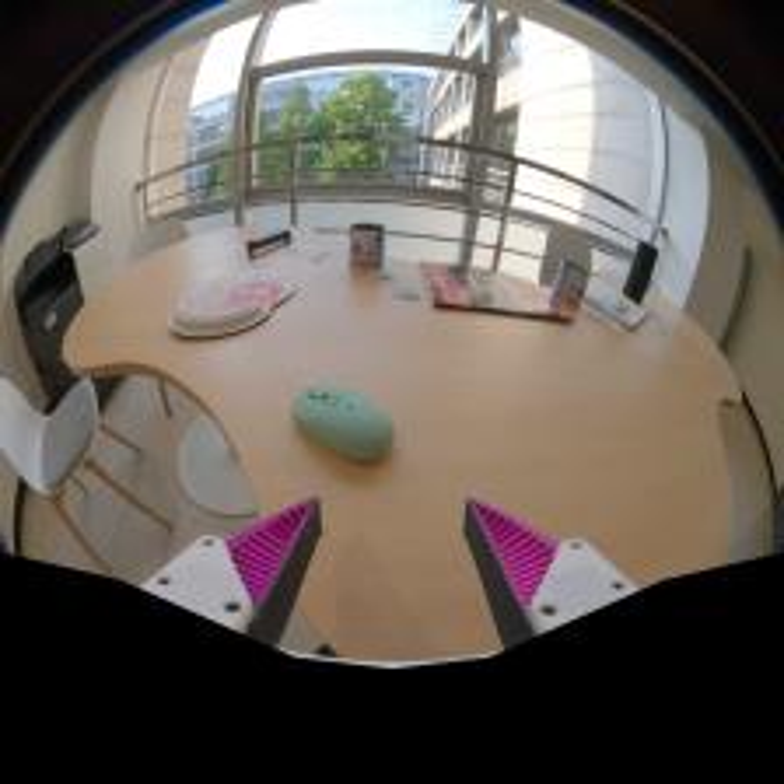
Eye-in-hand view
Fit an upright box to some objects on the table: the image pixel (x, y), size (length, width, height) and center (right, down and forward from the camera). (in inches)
green computer mouse: [344, 421], [3.6, 1.9, 1.1], [-1.7, 1.1, 10.6] in

